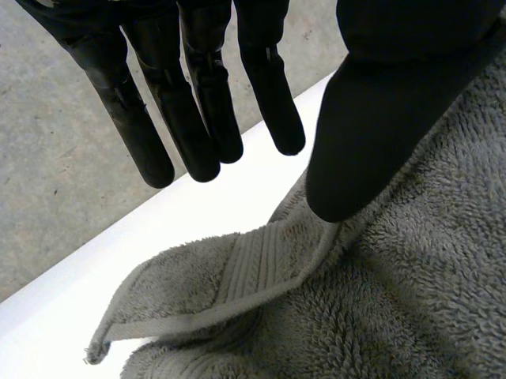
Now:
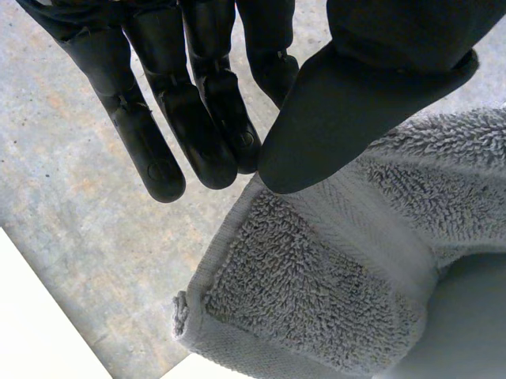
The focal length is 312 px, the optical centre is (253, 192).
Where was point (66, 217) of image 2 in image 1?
out of view
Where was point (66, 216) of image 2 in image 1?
out of view
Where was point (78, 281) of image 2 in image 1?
out of view
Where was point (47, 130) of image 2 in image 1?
out of view
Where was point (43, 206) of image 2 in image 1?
out of view
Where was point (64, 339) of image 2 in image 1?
out of view
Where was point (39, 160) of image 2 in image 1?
out of view
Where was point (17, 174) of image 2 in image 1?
out of view
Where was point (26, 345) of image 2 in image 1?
out of view
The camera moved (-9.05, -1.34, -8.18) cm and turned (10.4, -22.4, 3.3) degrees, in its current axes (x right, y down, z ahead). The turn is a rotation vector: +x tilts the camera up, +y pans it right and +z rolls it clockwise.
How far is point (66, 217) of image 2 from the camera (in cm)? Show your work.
Match in image 1: out of view, so can't triangulate
Estimated depth ≈ 62.7 cm
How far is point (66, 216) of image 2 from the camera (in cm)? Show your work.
Match in image 1: out of view, so can't triangulate
Estimated depth ≈ 62.8 cm
